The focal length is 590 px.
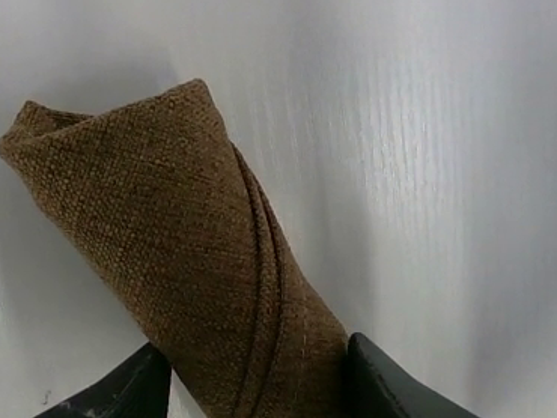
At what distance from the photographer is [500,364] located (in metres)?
0.200

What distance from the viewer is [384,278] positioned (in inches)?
6.94

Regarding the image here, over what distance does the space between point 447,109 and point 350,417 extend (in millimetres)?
90

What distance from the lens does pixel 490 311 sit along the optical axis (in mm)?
193

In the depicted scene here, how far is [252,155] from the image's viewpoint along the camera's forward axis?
15.4 cm

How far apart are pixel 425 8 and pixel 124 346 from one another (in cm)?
11.9

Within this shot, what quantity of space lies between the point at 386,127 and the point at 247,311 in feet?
0.220

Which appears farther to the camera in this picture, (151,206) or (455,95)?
(455,95)

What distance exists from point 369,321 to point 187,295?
0.227 ft

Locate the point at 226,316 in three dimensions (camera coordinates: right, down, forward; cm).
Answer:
(-1.2, 2.4, 13.2)

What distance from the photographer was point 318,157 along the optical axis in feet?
0.528

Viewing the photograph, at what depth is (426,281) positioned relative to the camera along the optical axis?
18.2cm

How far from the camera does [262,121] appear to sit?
154 mm

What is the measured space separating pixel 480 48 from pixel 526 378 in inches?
4.46

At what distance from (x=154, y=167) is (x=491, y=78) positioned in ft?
0.342

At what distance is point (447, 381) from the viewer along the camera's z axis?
19.3 cm

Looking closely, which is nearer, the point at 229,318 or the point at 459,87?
the point at 229,318

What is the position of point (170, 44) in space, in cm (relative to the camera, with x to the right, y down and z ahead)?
(-2.5, -3.8, 14.3)

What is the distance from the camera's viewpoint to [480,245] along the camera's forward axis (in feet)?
0.611

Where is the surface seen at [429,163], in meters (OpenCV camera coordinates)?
(0.043, -0.013, 0.174)

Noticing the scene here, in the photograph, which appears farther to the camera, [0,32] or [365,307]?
[365,307]
